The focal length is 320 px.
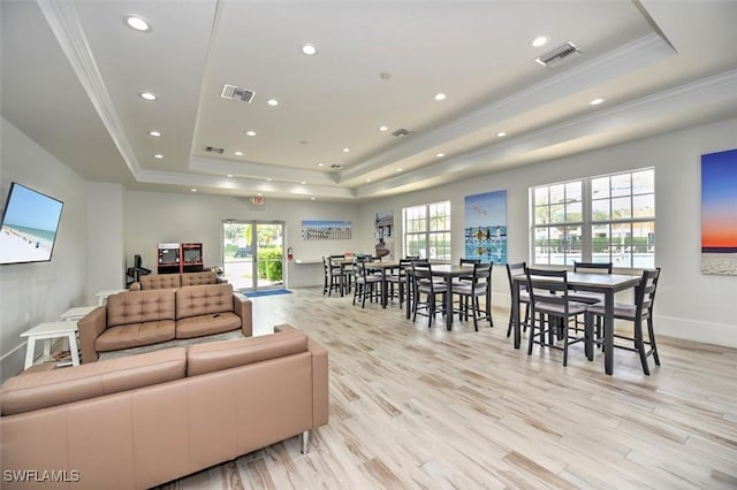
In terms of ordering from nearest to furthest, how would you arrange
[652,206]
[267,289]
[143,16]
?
[143,16], [652,206], [267,289]

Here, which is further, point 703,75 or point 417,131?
point 417,131

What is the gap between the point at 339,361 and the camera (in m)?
3.71

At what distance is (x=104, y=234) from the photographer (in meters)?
6.66

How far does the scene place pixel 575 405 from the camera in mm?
2676

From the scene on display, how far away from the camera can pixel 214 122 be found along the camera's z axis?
5.01m

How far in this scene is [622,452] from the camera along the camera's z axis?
2.09 metres

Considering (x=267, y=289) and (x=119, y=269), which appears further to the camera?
(x=267, y=289)

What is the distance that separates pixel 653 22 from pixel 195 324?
17.8 feet

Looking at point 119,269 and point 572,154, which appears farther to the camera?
point 119,269

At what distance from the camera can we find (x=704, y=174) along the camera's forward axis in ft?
13.3

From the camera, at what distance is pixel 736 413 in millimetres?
2508

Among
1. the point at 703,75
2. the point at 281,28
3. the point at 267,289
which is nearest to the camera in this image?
the point at 281,28

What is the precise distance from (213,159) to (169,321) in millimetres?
4466

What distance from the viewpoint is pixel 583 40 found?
3.03m

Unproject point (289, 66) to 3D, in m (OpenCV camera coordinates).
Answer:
(-0.85, -1.92, 3.39)

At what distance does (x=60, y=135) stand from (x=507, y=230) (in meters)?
7.15

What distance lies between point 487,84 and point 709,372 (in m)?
3.90

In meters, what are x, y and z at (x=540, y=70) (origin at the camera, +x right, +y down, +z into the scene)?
(1.94, -1.97, 3.56)

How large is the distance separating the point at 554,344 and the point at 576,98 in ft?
10.1

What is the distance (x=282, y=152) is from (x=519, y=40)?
493cm

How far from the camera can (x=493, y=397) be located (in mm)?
2824

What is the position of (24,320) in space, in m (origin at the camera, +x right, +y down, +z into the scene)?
(-3.99, 0.87, 3.66)
